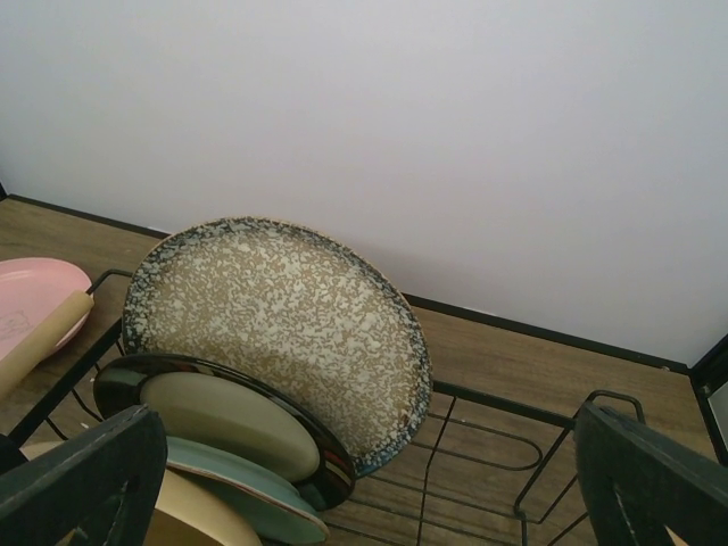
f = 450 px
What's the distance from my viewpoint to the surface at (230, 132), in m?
0.582 m.
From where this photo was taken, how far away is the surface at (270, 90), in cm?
53.2 cm.
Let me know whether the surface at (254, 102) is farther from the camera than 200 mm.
Yep.
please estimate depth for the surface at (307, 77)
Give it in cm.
51.1 cm.
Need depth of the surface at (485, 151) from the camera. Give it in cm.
51.9 cm.
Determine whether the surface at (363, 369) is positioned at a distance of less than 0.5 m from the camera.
Yep.
